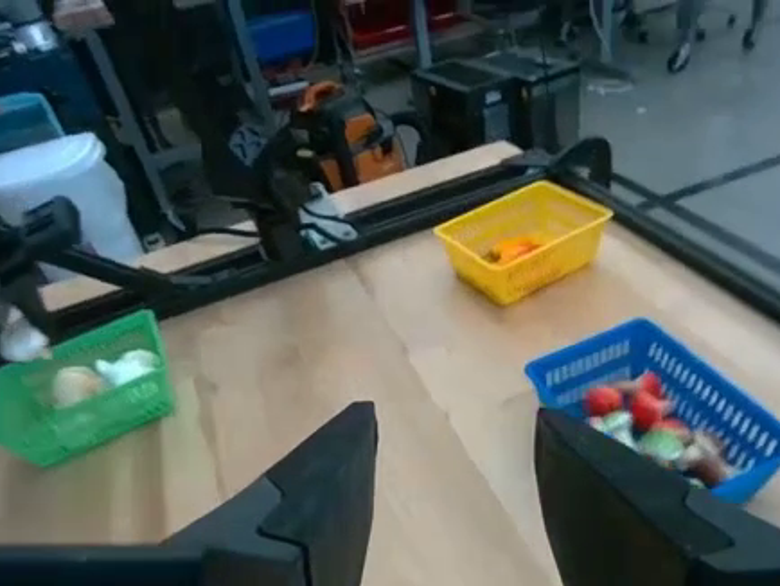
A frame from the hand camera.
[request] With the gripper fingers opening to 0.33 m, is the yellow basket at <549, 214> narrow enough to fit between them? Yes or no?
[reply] yes
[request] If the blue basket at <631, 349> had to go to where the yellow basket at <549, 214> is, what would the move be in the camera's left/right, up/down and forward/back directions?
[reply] left by 0.016 m, then up by 0.146 m, then forward by 0.203 m
